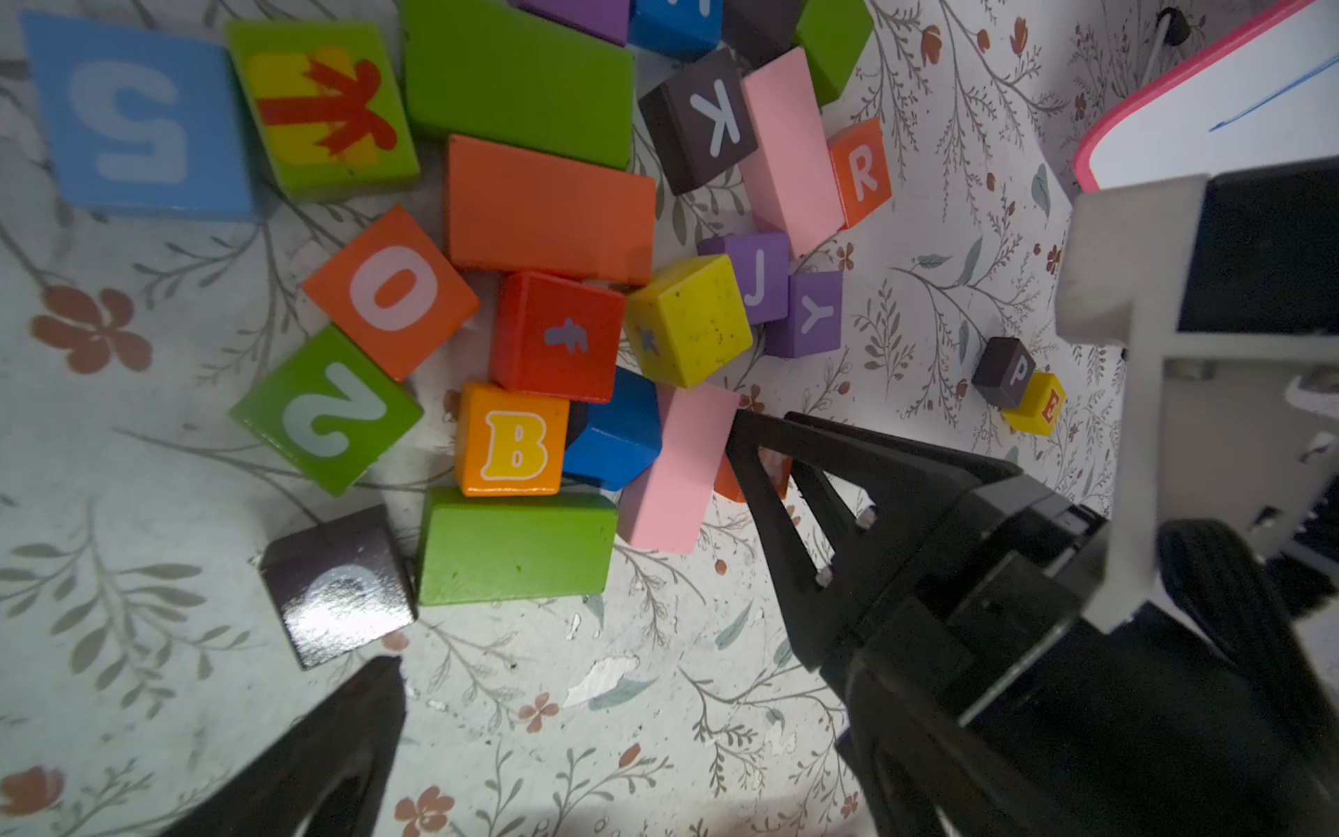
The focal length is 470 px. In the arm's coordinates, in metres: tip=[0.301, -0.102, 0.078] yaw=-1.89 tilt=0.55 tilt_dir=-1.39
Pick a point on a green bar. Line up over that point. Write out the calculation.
Green bar: pixel (514, 556)
Spot straight below the gripper: (547, 549)
Gap right in the picture ~ -0.009 m
Gap up in the picture ~ 0.000 m
Picture right, in the arm's axes = (cos(yaw), sin(yaw)) = (cos(-1.89), sin(-1.89)) = (-0.314, -0.949)
Picture up, in the arm's axes = (-sin(yaw), cos(yaw)) = (0.949, -0.314)
Move = gap right * picture right + gap up * picture up = -0.009 * (-0.314, -0.949) + 0.000 * (0.949, -0.314) = (0.003, 0.009) m
Goal = tip + move = (0.301, -0.102) + (0.003, 0.009) = (0.304, -0.093) m
Distance to move = sqrt(0.003**2 + 0.009**2) = 0.009 m
Lined up before moving (within 0.02 m)? 0.009 < 0.02, so yes
